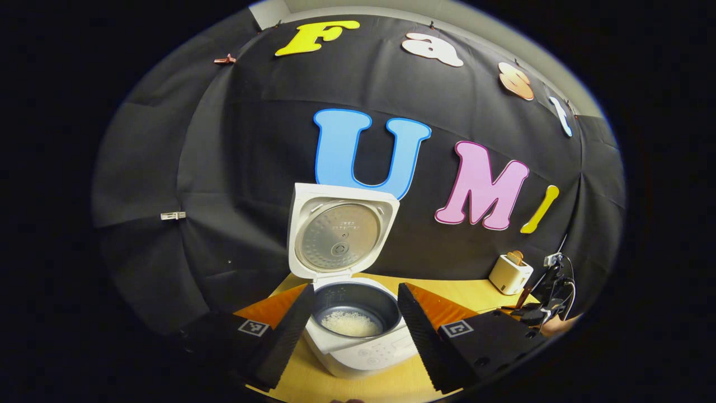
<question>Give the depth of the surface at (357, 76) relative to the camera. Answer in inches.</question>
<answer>15.4</answer>
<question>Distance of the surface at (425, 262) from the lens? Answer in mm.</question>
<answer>631</answer>
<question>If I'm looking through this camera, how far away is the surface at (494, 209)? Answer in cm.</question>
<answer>51.4</answer>
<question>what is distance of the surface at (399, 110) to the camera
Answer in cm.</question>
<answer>42.8</answer>
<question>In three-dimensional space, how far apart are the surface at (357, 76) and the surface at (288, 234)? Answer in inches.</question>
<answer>20.2</answer>
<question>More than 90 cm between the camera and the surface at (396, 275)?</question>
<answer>No.</answer>
